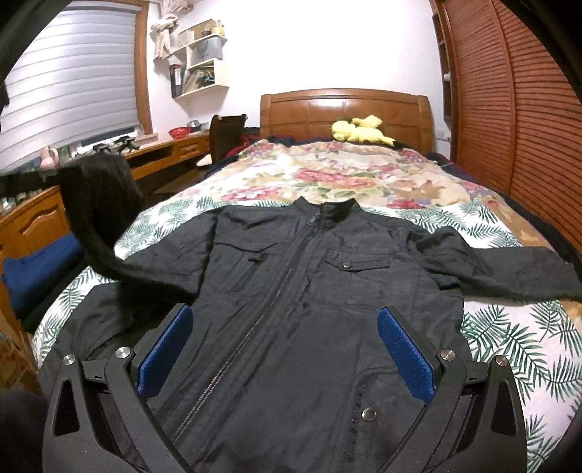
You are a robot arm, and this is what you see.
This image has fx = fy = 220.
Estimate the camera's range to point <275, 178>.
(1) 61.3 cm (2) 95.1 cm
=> 2
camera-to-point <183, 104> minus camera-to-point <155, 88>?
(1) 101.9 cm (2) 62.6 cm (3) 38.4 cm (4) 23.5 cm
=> 3
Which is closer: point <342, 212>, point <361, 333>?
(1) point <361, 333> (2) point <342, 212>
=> 1
